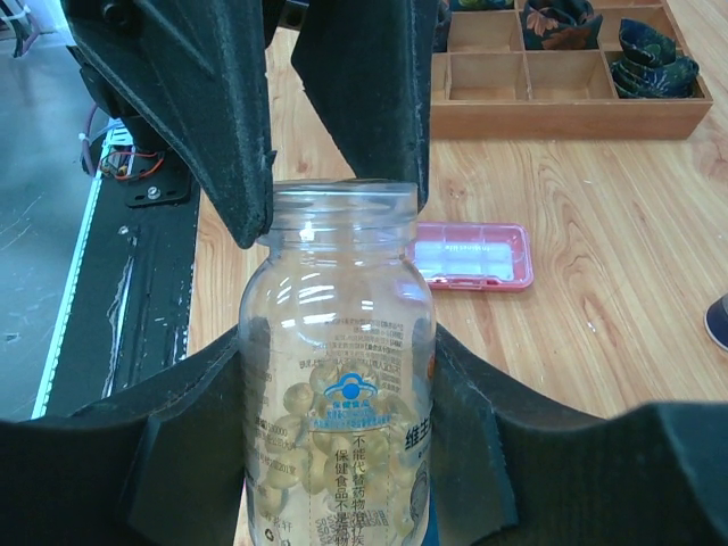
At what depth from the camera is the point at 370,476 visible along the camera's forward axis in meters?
0.100

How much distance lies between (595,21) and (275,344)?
541mm

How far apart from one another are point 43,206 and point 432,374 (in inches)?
21.43

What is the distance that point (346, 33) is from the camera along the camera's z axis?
0.384ft

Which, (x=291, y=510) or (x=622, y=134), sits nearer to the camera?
(x=291, y=510)

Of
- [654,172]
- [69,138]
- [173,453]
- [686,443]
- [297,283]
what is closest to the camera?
[686,443]

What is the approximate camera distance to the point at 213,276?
1.410 feet

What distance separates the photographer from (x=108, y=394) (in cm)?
37.4

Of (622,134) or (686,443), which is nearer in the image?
(686,443)

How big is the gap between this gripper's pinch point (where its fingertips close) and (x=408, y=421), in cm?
5.2

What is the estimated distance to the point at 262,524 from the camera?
0.349 feet

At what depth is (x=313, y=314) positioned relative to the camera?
0.096 meters

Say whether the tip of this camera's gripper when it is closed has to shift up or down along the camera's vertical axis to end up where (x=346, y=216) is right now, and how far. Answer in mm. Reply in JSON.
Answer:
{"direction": "up", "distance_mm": 31}

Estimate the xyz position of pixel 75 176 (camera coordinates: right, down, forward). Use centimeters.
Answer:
(-33.5, -11.0, 51.5)

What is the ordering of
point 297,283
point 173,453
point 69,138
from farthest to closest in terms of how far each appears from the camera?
1. point 69,138
2. point 297,283
3. point 173,453

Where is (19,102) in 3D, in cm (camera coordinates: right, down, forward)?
(-46.6, -22.9, 59.9)

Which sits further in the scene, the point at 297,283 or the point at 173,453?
the point at 297,283

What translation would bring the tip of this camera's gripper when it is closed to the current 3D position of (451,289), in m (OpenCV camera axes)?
(0.088, -0.002, 0.250)

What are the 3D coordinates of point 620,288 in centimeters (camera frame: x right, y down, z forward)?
(23.1, 1.6, 39.0)

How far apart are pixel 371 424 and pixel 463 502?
0.025m

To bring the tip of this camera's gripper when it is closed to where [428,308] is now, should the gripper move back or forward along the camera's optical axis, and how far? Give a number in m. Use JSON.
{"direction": "back", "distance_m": 0.044}

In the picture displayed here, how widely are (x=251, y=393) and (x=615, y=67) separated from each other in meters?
0.534

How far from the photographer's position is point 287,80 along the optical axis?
580mm

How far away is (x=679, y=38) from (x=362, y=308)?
591 millimetres

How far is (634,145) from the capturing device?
18.68 inches

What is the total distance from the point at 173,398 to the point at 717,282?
0.462 m

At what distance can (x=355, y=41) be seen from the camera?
0.116m
